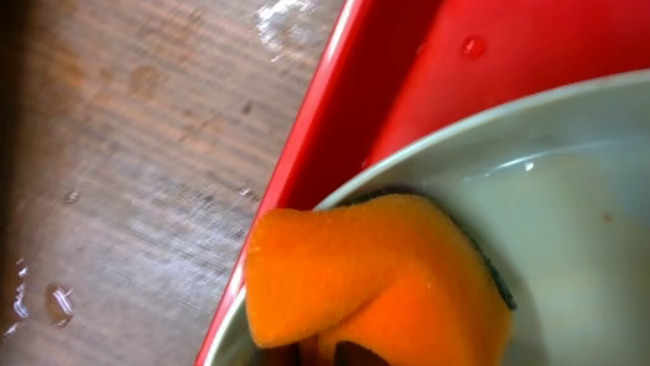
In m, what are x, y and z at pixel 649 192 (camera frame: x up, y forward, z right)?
(-0.002, 0.086, 0.059)

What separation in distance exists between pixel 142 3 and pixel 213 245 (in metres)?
0.059

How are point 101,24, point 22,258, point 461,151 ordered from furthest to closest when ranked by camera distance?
point 22,258
point 101,24
point 461,151

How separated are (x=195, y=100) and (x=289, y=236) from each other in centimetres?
5.0

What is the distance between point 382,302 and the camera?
7.7cm

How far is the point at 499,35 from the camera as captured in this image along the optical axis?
0.291 feet

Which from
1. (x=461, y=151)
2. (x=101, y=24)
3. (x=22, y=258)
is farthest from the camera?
(x=22, y=258)

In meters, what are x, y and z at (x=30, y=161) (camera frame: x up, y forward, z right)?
(0.006, 0.126, -0.079)

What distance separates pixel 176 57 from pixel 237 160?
0.028 m

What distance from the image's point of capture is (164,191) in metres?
0.117

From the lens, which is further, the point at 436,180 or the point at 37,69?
the point at 37,69

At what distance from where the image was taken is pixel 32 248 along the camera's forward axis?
13.3cm

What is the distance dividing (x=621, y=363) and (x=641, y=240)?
0.086 ft

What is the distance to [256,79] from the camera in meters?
0.104

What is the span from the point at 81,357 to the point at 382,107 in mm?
114

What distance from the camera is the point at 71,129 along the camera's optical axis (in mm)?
120

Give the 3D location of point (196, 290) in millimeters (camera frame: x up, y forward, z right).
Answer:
(-27, 122, -33)

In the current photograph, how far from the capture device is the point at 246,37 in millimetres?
103

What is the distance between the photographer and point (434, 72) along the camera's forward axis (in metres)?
0.093

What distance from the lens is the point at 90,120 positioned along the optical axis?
0.118 meters

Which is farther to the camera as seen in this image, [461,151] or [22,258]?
[22,258]

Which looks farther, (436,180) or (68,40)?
(68,40)
